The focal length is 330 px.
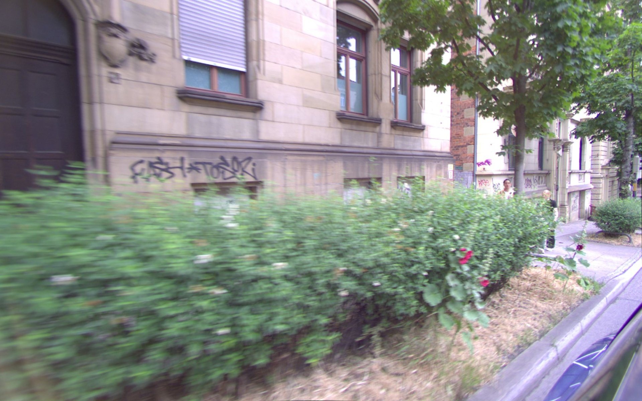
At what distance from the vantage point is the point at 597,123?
10.9 meters

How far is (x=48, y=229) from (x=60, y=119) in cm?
348

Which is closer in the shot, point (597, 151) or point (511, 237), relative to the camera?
point (511, 237)

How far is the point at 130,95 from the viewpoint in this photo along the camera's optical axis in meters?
4.11

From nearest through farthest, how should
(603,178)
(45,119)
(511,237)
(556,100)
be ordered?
(45,119)
(556,100)
(511,237)
(603,178)

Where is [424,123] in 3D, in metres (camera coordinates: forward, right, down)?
(8.10, 2.64, -1.71)

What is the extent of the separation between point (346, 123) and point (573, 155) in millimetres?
17261

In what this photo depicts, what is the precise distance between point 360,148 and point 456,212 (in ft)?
13.6

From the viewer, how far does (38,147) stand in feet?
12.6

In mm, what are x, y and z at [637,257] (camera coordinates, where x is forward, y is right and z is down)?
(8096, 7830, 1419)

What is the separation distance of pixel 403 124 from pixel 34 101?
21.3ft

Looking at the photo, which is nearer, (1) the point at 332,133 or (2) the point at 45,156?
(2) the point at 45,156

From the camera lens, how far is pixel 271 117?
5.42 m

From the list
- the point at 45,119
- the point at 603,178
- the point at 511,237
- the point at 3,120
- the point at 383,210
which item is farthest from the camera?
the point at 603,178

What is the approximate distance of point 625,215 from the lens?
32.7 ft

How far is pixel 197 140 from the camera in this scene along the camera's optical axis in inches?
181

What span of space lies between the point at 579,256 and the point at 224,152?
8479 millimetres

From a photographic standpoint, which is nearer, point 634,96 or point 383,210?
point 383,210

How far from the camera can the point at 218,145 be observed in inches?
188

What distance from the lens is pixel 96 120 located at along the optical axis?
3.90 metres

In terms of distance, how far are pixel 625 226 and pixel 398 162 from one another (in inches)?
321

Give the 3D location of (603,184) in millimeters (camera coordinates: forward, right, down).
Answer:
(22624, 19545, -823)

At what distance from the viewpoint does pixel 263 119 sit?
5.31 meters
